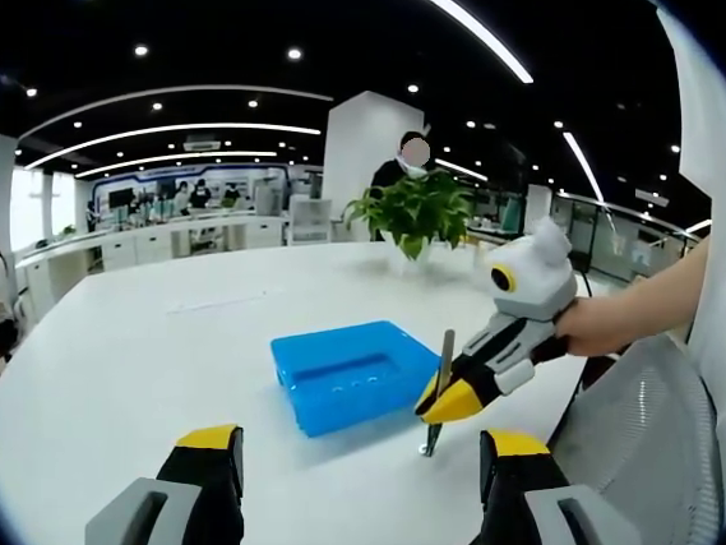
Compared with the point at (435, 383), the potted plant at (417, 211) is farther from the lens by 47.9cm.
The camera sees the container at (350, 375) at a depth of 32.2cm.
Between the point at (356, 421) and the point at (368, 282), the one closer to the camera is the point at (356, 421).
The photo places the point at (549, 286) at a depth of 17.6cm.
Between the point at (355, 188) and the point at (568, 250), the one closer to the camera is the point at (568, 250).
In camera coordinates, the point at (251, 392) has a depth of 27.4cm.
